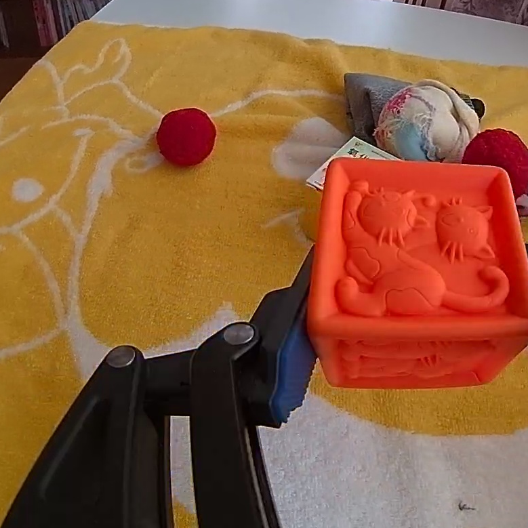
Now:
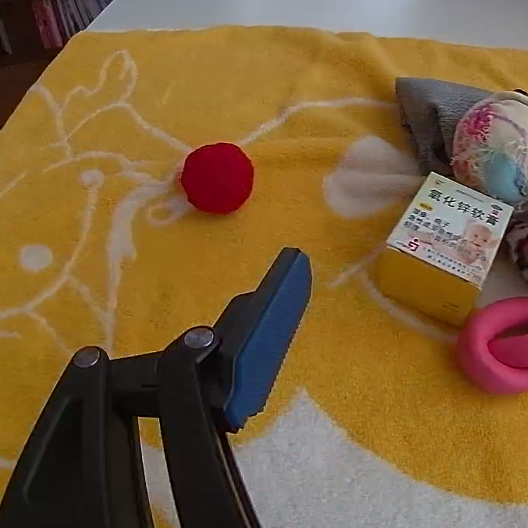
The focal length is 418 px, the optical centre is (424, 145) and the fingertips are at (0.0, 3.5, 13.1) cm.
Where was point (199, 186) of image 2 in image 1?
[170, 141]
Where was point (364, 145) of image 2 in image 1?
[311, 124]
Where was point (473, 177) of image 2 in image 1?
[387, 142]
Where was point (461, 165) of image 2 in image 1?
[380, 133]
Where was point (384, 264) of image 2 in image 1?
[312, 214]
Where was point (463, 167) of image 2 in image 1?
[381, 135]
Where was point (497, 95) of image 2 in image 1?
[422, 82]
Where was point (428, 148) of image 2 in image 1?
[362, 127]
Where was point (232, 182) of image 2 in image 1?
[197, 140]
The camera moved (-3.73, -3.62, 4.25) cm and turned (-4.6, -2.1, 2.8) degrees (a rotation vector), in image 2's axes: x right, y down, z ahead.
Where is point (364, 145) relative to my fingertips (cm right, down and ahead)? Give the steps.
Match in image 1: (311, 124)
Lens distortion: small
Without the rotation = (311, 124) rotated by (4.6, 2.1, -2.8) degrees = (325, 96)
Shift in y = 96 - 145 = -49 px
Pixels from centre = 96 - 145 = -49 px
Depth = (focal length * move down - pixels from centre * move ahead) / shift = (418 * (-3.62) - (-49) * 4.25) / (-49) = (-1513.16 - (-208.25)) / (-49) = -1304.91 / (-49) = 26.6 cm
Right of the camera = (x - centre x) * depth / focal length = (364 - 424) * 26.6 / 418 = -3.8 cm
Down from the camera = (y - centre y) * depth / focal length = (145 - 145) * 26.6 / 418 = 0.0 cm
Offset = (right, down, depth) - fingertips = (-3.8, 0.0, 26.6) - (0.0, 3.5, 13.1) = (-3.8, -3.5, 13.5) cm
Would closing now pinch that exact spot? no
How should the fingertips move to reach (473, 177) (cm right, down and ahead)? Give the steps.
Match in image 1: (387, 142)
Lens distortion: small
Without the rotation = (387, 142) rotated by (4.6, 2.1, -2.8) degrees = (401, 110)
Shift in x = 401 - 473 = -72 px
Pixels from centre = 401 - 424 = -23 px
Depth = (focal length * move right - pixels from centre * move ahead) / shift = (418 * (-3.73) - (-23) * 4.25) / (-72) = (-1559.14 - (-97.75)) / (-72) = -1461.39 / (-72) = 20.3 cm
Right of the camera = (x - centre x) * depth / focal length = (473 - 424) * 20.3 / 418 = 2.4 cm
Down from the camera = (y - centre y) * depth / focal length = (177 - 145) * 20.3 / 418 = 1.6 cm
Offset = (right, down, depth) - fingertips = (2.4, 1.6, 20.3) - (0.0, 3.5, 13.1) = (2.4, -1.9, 7.2) cm
Would closing now pinch that exact spot? no
